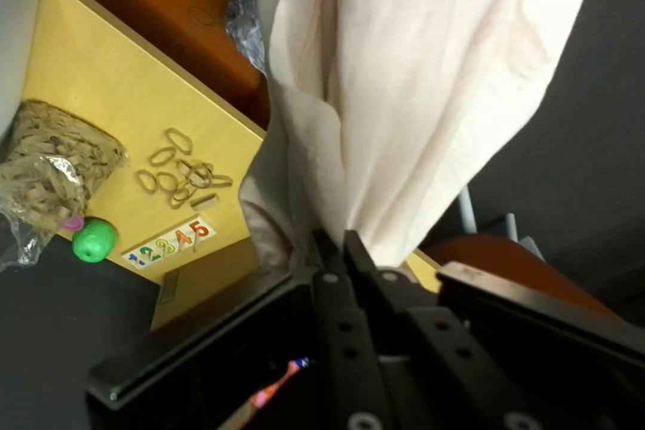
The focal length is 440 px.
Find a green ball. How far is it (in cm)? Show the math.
Position in the image: (94, 240)
Edges: (78, 258), (110, 224)
Size in pixels = sqrt((110 - 78)**2 + (258 - 224)**2) = 47 px
True size ~ 8.5 cm
Distance from the camera = focal length * true size / size in pixels = 440 * 8.5 / 47 = 79.6 cm
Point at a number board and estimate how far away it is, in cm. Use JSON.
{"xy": [169, 242], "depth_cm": 88.3}
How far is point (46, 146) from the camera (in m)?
0.611
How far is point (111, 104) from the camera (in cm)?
67.8
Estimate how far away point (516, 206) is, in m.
1.774
